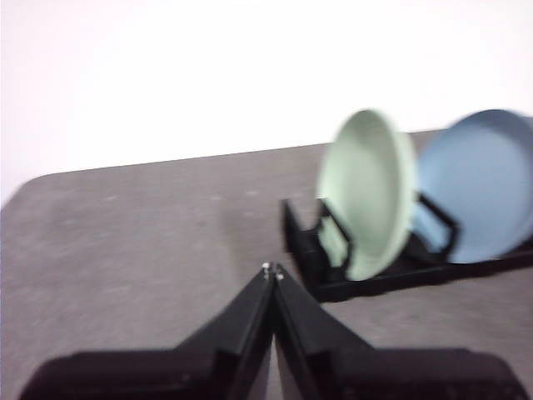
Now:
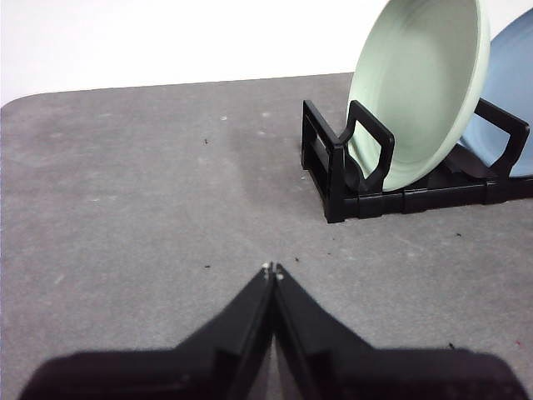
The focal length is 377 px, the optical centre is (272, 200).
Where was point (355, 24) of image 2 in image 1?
[327, 104]
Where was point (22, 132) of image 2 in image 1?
[38, 219]
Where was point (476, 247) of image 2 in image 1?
[424, 327]
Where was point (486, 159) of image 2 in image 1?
[434, 243]
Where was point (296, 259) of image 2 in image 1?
hidden
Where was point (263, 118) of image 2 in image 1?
[250, 197]
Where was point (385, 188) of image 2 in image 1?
[350, 278]
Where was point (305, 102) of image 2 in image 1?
[284, 198]
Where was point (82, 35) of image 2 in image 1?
[87, 123]
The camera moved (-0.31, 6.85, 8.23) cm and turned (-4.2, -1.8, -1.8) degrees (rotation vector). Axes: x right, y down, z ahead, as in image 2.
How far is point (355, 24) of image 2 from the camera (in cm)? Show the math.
Match in image 1: (327, 104)
Lens distortion: small
Without the rotation = (327, 104) rotated by (4.2, 1.8, 1.8) degrees = (344, 75)
Shift in y = 75 − 24 = 51 px
Pixels from centre = 75 − 200 = -125 px
Depth = (focal length × move down − pixels from centre × move ahead) ÷ shift = (377 × 6.85 − (-125) × 8.23) ÷ 51 = (2582.45 − (-1028.75)) ÷ 51 = 3611.2 ÷ 51 = 70.8 cm
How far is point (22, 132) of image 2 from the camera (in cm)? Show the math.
Match in image 1: (38, 219)
Lens distortion: small
Without the rotation = (38, 219) rotated by (4.2, 1.8, 1.8) degrees = (54, 184)
Shift in y = 184 − 132 = 52 px
Pixels from centre = 184 − 200 = -16 px
Depth = (focal length × move down − pixels from centre × move ahead) ÷ shift = (377 × 6.85 − (-16) × 8.23) ÷ 52 = (2582.45 − (-131.68)) ÷ 52 = 2714.13 ÷ 52 = 52.2 cm
